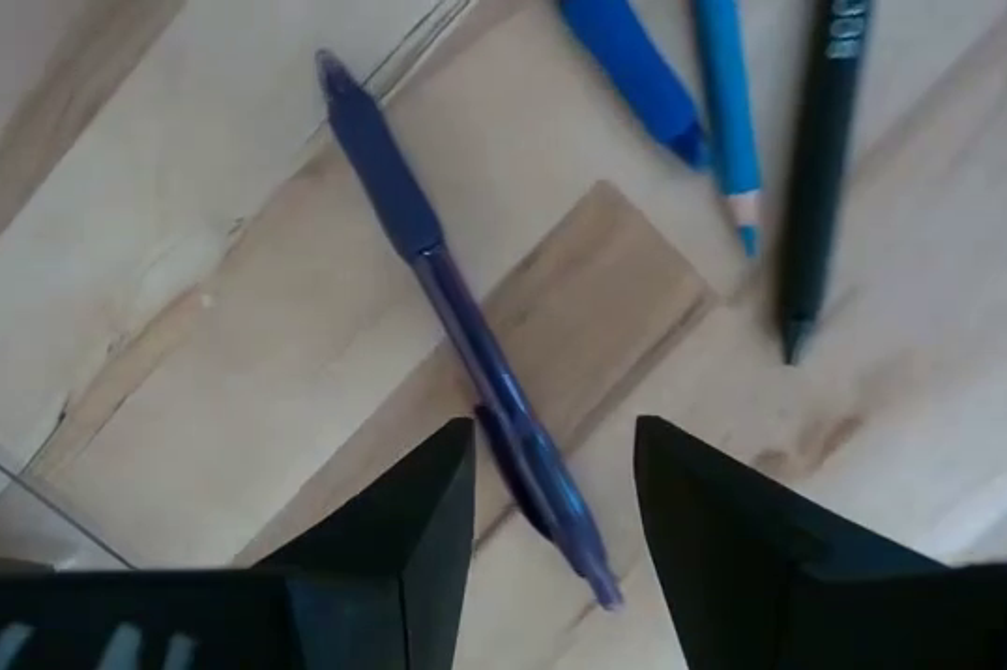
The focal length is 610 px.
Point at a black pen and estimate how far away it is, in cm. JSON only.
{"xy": [824, 169], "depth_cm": 13.1}
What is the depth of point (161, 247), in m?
0.137
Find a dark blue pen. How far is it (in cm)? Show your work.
Location: (448, 307)
Opposite edges: (318, 51), (605, 607)
Apparent size = √((605 − 318)² + (607 − 51)²) = 626 px
True size ≈ 14.9 cm
Depth = focal length × true size ÷ apparent size = 610 × 14.9 ÷ 626 = 14.5 cm
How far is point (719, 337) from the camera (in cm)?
14.4
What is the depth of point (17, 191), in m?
0.134
